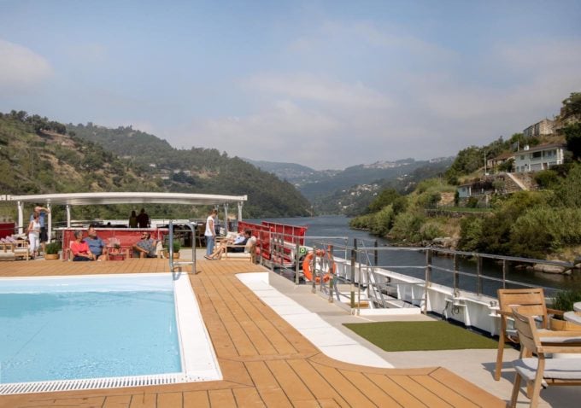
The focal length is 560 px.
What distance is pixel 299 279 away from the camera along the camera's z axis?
10844mm

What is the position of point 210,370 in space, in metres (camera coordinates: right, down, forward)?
(-0.61, 1.28, 4.32)

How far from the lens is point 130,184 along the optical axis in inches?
2660

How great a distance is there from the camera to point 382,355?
16.5 ft

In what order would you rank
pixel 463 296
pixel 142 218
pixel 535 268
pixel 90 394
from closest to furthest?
pixel 90 394
pixel 463 296
pixel 142 218
pixel 535 268

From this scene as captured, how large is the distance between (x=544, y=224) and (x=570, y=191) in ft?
24.3

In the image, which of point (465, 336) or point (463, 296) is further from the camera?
point (463, 296)

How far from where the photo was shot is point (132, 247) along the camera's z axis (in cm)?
1384

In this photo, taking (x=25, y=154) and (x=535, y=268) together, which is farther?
(x=25, y=154)

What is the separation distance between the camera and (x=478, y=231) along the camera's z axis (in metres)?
43.4

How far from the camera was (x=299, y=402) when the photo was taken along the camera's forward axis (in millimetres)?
3650

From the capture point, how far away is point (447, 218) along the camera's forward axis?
5359 cm

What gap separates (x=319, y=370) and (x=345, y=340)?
109cm

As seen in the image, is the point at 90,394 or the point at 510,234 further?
the point at 510,234

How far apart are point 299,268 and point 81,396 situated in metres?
7.16

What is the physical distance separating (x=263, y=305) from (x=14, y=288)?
4.96 m

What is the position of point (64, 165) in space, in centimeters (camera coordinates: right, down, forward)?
(-2608, -449, 6512)

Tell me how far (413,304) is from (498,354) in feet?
18.4

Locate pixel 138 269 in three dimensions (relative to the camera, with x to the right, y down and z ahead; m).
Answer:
(-2.99, 1.29, 11.13)

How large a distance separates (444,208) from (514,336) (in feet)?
186

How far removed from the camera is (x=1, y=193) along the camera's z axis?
4262 cm

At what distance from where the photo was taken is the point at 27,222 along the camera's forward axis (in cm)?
2950

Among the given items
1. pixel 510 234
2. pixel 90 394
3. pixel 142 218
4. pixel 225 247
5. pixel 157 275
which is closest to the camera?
pixel 90 394
